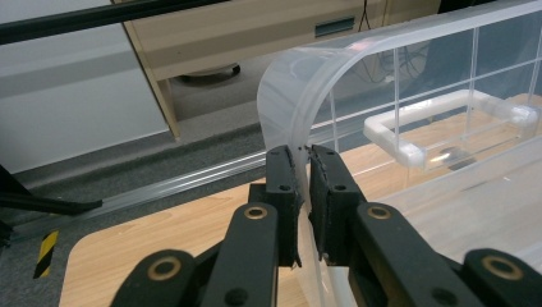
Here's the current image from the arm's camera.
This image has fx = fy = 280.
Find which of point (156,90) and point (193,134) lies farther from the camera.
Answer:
point (193,134)
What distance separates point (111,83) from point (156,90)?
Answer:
approx. 0.17 meters
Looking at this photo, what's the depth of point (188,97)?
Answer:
approx. 1.68 meters
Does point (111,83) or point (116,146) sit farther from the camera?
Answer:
point (116,146)
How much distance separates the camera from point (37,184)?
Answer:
approx. 1.28 meters
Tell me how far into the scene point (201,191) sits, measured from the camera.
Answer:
approx. 1.19 meters
